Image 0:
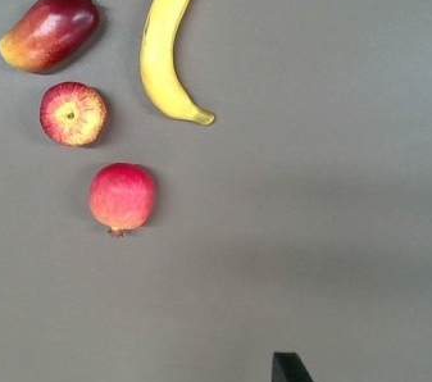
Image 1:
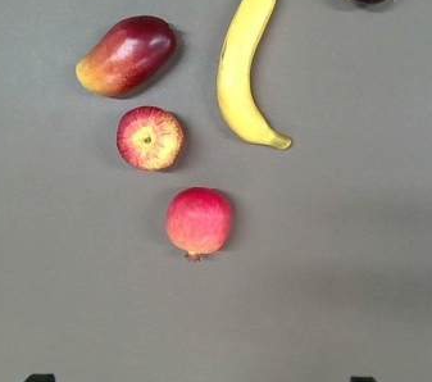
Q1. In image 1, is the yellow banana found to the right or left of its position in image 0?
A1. Right

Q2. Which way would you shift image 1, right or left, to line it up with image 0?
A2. Left

